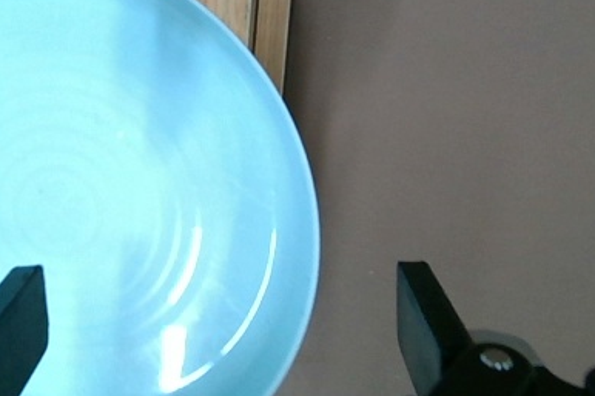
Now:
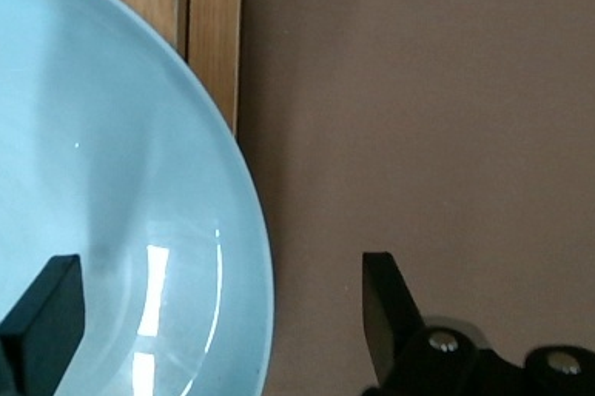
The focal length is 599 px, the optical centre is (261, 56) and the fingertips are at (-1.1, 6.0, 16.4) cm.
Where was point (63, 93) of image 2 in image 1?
[152, 81]
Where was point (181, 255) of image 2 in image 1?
[242, 219]
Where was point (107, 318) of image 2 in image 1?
[179, 265]
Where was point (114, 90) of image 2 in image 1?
[195, 81]
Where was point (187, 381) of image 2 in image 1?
[241, 323]
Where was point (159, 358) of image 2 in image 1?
[219, 302]
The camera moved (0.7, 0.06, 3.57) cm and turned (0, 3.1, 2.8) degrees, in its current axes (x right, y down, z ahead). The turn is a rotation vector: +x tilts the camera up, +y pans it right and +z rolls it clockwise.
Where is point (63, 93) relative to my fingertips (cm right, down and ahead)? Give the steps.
In image 1: (152, 81)
Lens distortion: small
Without the rotation = (152, 81) rotated by (0, -3.1, -2.8) degrees = (120, 87)
Parallax in x = 120 - 63 = 57 px
Pixels from centre = 120 - 261 = -141 px
Depth = (focal length * move right - pixels from centre * move ahead) / parallax = (599 * 0.7 - (-141) * 3.57) / 57 = (419.3 - (-503.37)) / 57 = 922.67 / 57 = 16.2 cm
Right of the camera = (x - centre x) * depth / focal length = (63 - 261) * 16.2 / 599 = -5.4 cm
Down from the camera = (y - centre y) * depth / focal length = (93 - 56) * 16.2 / 599 = 1.0 cm
From the fingertips = (right, down, depth) - fingertips = (-5.4, 1.0, 16.2) - (-1.1, 6.0, 16.4) = (-4.3, -5.0, -0.2) cm
Would closing now pinch that exact spot? no
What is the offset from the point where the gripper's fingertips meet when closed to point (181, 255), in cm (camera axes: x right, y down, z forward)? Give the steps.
In image 1: (242, 219)
Lens distortion: small
Without the rotation = (242, 219) rotated by (0, -3.1, -2.8) degrees = (218, 221)
Parallax in x = 218 - 181 = 37 px
Pixels from centre = 218 - 261 = -43 px
Depth = (focal length * move right - pixels from centre * move ahead) / parallax = (599 * 0.7 - (-43) * 3.57) / 37 = (419.3 - (-153.51)) / 37 = 572.81 / 37 = 15.5 cm
Right of the camera = (x - centre x) * depth / focal length = (181 - 261) * 15.5 / 599 = -2.1 cm
Down from the camera = (y - centre y) * depth / focal length = (255 - 56) * 15.5 / 599 = 5.1 cm
From the fingertips = (right, down, depth) - fingertips = (-2.1, 5.1, 15.5) - (-1.1, 6.0, 16.4) = (-1.0, -0.9, -0.9) cm
Would closing now pinch that exact spot? yes
